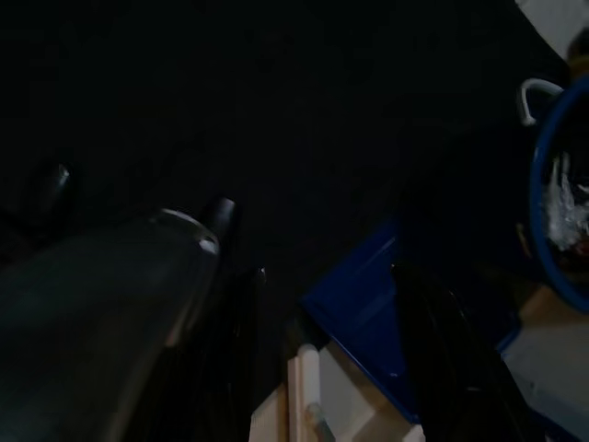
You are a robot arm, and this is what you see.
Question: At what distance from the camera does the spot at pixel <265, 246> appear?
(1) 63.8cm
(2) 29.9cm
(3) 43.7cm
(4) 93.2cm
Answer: 1

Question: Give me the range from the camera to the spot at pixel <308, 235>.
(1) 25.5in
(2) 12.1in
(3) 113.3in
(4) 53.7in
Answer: 1

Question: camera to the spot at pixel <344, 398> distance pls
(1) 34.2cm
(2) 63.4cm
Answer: 2

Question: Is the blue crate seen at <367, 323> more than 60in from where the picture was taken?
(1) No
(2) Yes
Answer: 1

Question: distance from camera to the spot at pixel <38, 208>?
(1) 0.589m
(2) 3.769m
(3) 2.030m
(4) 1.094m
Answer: 1

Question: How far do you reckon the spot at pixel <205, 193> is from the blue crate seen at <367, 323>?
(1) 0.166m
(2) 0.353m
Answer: 2

